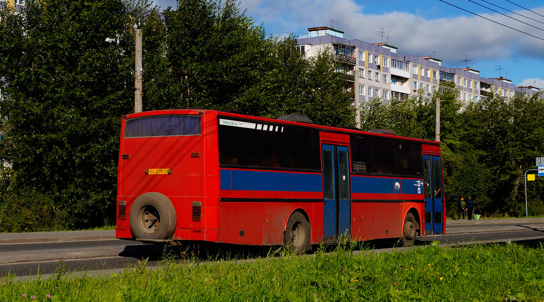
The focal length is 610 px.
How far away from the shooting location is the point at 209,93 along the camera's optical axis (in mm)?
29453

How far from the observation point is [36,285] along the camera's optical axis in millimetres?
6996

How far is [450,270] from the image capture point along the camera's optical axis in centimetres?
898

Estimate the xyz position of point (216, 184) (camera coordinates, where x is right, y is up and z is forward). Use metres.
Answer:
(-1.11, -0.66, 12.12)

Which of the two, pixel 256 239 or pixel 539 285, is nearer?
pixel 539 285

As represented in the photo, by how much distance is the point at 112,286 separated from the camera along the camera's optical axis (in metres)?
7.10

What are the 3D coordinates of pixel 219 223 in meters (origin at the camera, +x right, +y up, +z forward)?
(-1.06, -1.45, 12.12)

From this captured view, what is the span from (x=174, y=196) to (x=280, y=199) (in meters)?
2.55

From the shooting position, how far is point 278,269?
8.52 metres

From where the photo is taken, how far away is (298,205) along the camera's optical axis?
14352 millimetres

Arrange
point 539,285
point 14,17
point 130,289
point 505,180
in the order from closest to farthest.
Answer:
point 130,289
point 539,285
point 14,17
point 505,180

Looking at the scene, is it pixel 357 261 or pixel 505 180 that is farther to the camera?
pixel 505 180

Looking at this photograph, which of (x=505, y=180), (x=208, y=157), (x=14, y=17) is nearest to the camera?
(x=208, y=157)

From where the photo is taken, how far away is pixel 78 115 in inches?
949

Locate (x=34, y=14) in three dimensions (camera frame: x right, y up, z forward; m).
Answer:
(-10.15, 5.84, 25.88)

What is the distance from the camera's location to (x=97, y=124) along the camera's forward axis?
24.2 m

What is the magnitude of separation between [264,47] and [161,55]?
11396mm

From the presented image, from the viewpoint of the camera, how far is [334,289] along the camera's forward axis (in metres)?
7.34

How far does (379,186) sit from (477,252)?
6010 millimetres

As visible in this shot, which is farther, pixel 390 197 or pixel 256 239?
pixel 390 197

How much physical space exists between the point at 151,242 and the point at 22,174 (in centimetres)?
1543

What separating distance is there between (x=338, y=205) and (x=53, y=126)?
13364 mm

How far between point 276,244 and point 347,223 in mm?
3074
